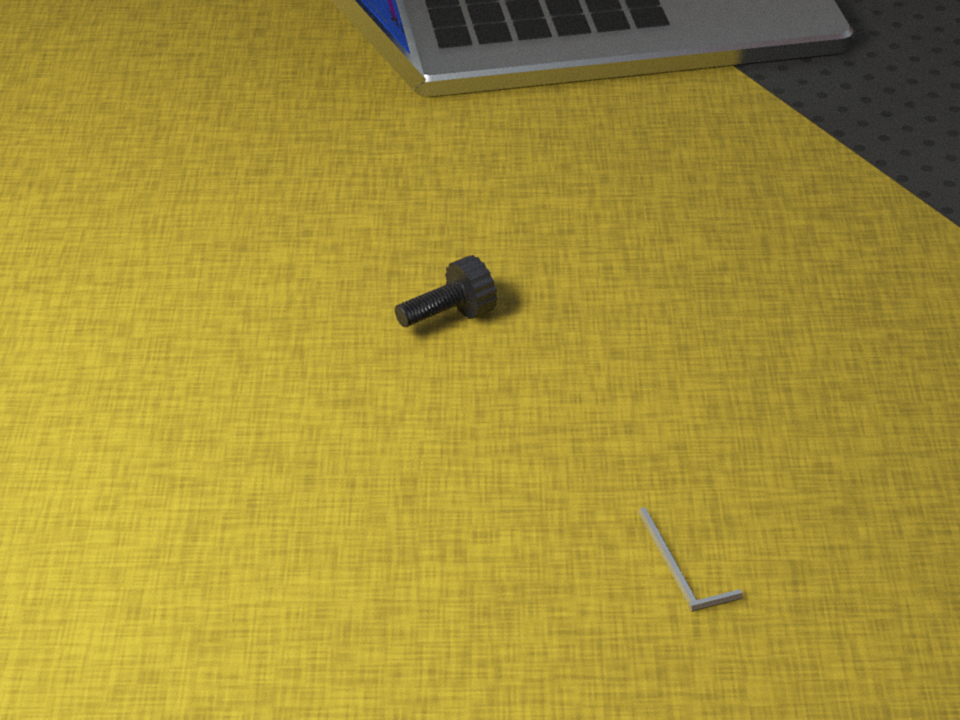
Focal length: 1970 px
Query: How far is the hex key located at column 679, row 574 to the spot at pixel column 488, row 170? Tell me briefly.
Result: Around 0.256m.
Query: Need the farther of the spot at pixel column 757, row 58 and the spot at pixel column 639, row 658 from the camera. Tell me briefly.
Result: It would be the spot at pixel column 757, row 58.
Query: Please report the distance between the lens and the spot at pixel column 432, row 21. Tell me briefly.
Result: 0.938m.
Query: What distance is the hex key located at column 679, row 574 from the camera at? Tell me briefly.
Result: Around 0.676m.
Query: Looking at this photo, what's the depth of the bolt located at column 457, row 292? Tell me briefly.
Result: Looks like 0.778m.
